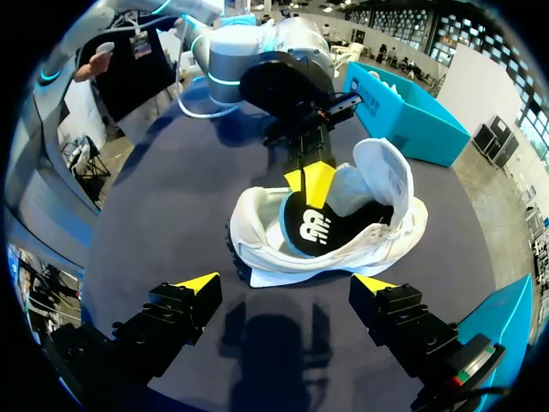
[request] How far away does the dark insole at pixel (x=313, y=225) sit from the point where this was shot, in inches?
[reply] 6.1 in
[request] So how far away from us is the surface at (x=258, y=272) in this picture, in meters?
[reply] 0.198 m
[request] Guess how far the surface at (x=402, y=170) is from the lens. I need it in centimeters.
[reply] 11.1 cm
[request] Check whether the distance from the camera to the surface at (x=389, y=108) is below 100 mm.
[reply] no
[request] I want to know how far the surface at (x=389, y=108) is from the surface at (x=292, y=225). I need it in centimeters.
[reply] 35.8 cm
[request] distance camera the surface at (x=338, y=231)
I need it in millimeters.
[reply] 171 mm
